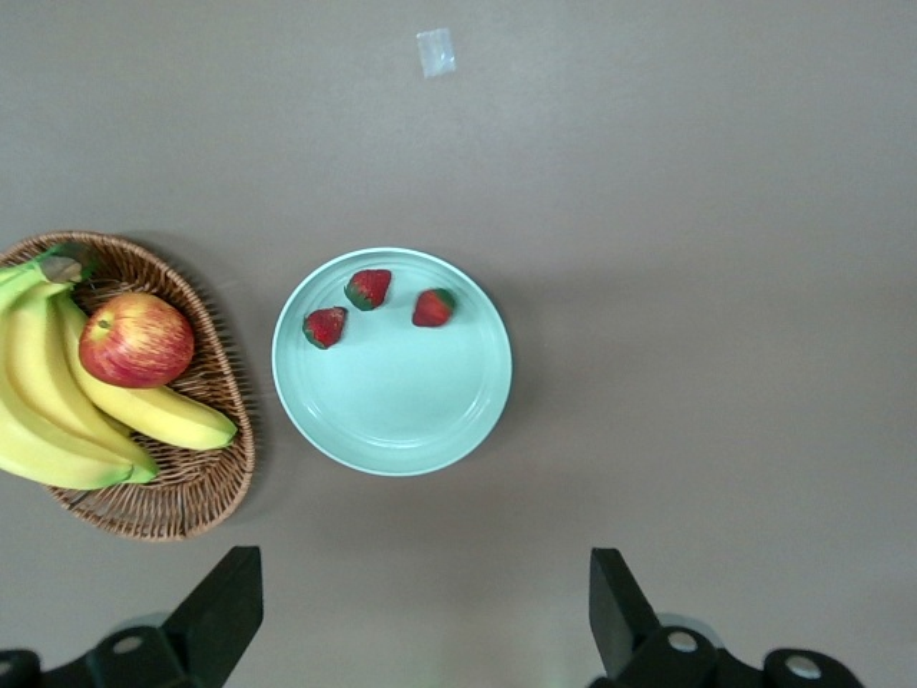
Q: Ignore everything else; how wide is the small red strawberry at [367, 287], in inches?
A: 1.3 in.
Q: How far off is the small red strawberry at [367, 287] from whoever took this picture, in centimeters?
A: 43.3 cm.
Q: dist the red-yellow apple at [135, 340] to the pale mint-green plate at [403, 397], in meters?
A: 0.211 m.
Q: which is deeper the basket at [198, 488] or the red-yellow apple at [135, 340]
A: The basket.
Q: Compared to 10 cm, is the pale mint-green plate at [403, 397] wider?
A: Yes.
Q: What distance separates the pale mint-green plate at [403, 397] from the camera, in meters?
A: 0.486 m.
